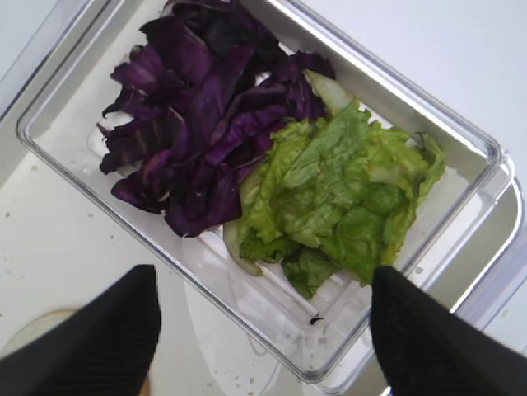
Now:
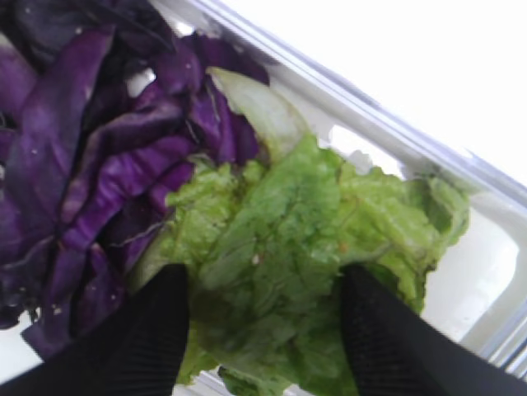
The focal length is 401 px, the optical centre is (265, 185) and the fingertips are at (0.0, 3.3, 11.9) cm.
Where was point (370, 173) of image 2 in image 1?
[389, 129]
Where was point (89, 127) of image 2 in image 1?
[236, 92]
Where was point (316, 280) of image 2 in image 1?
[353, 184]
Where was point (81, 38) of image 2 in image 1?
[237, 48]
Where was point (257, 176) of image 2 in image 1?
[323, 125]
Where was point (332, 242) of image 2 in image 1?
[364, 159]
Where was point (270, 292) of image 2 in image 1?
[325, 190]
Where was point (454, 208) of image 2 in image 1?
[437, 151]
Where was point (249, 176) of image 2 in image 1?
[319, 125]
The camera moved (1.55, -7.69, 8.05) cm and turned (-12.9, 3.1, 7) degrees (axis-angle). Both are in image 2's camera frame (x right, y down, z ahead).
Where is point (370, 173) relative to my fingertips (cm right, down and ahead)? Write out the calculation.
In image 1: (389, 129)
Lens distortion: small
With the camera's turn undone = (389, 129) rotated by (12.9, -3.1, -7) degrees = (359, 20)
Parallax in y = 20 - 173 = -153 px
Pixels from centre = 20 - 185 = -165 px
Depth = (focal length * move down - pixels from centre * move ahead) / parallax = (401 * (-7.69) - (-165) * 8.05) / (-153) = (-3083.69 - (-1328.25)) / (-153) = -1755.44 / (-153) = 11.5 cm
Right of the camera = (x - centre x) * depth / focal length = (370 - 265) * 11.5 / 401 = 3.0 cm
Down from the camera = (y - centre y) * depth / focal length = (173 - 185) * 11.5 / 401 = -0.3 cm
From the fingertips = (right, down, depth) - fingertips = (3.0, -0.3, 11.5) - (0.0, 3.3, 11.9) = (3.0, -3.6, -0.4) cm
Would the fingertips close on that exact spot? no
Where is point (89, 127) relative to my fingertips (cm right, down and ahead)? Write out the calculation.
In image 1: (236, 92)
Lens distortion: small
With the camera's turn undone = (236, 92) rotated by (12.9, -3.1, -7) degrees = (193, -5)
Parallax in y = -5 - 127 = -132 px
Pixels from centre = -5 - 185 = -190 px
Depth = (focal length * move down - pixels from centre * move ahead) / parallax = (401 * (-7.69) - (-190) * 8.05) / (-132) = (-3083.69 - (-1529.5)) / (-132) = -1554.19 / (-132) = 11.8 cm
Right of the camera = (x - centre x) * depth / focal length = (89 - 265) * 11.8 / 401 = -5.2 cm
Down from the camera = (y - centre y) * depth / focal length = (127 - 185) * 11.8 / 401 = -1.7 cm
From the fingertips = (right, down, depth) - fingertips = (-5.2, -1.7, 11.8) - (0.0, 3.3, 11.9) = (-5.2, -5.0, -0.1) cm
Would the fingertips close on that exact spot? no
